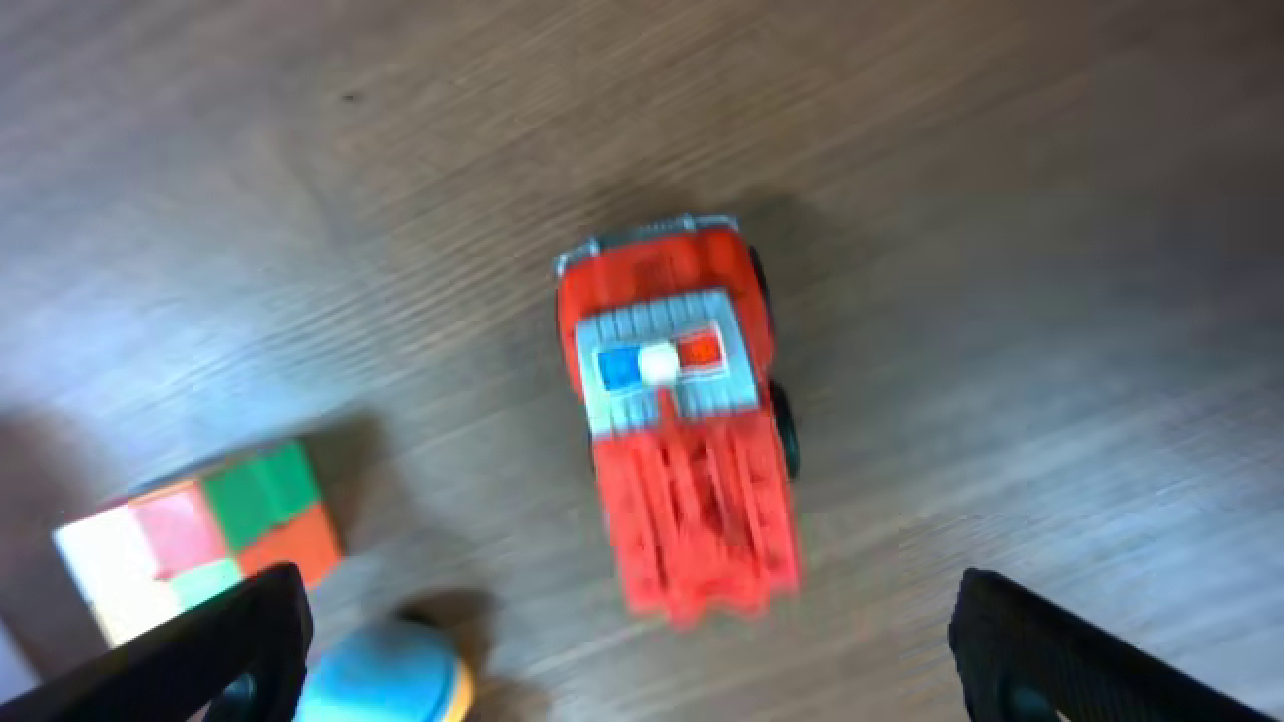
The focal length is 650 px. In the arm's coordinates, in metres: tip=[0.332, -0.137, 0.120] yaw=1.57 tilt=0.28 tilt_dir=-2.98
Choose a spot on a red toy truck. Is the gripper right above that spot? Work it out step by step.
Red toy truck: pixel (683, 442)
Going straight down, the gripper lands at: (648, 471)
Gap right in the picture ≈ 0.008 m
Gap up in the picture ≈ 0.007 m
Picture right, in the arm's axes = (cos(yaw), sin(yaw)) = (cos(1.57), sin(1.57)) = (0.001, 1.000)
Picture up, in the arm's axes = (-sin(yaw), cos(yaw)) = (-1.000, 0.001)
Move = gap right × picture right + gap up × picture up = 0.008 × (0.001, 1.000) + 0.007 × (-1.000, 0.001) = (-0.007, 0.008) m
Target = tip + move = (0.332, -0.137) + (-0.007, 0.008) = (0.325, -0.129) m
Distance to move = √((-0.007)² + 0.008²) = 0.011 m
Lined up (within 0.02 m)? 0.011 < 0.02, so yes
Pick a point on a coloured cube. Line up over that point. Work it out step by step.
Coloured cube: pixel (201, 532)
Going straight down, the gripper lands at: (648, 471)
Gap right in the picture ≈ -0.134 m
Gap up in the picture ≈ -0.032 m
Picture right, in the arm's axes = (cos(yaw), sin(yaw)) = (cos(1.57), sin(1.57)) = (0.001, 1.000)
Picture up, in the arm's axes = (-sin(yaw), cos(yaw)) = (-1.000, 0.001)
Move = gap right × picture right + gap up × picture up = -0.134 × (0.001, 1.000) + (-0.032) × (-1.000, 0.001) = (0.032, -0.134) m
Target = tip + move = (0.332, -0.137) + (0.032, -0.134) = (0.364, -0.271) m
Distance to move = √(0.032² + (-0.134)²) = 0.138 m
Already lined up (within 0.02 m)? 0.138 ≥ 0.02, so no
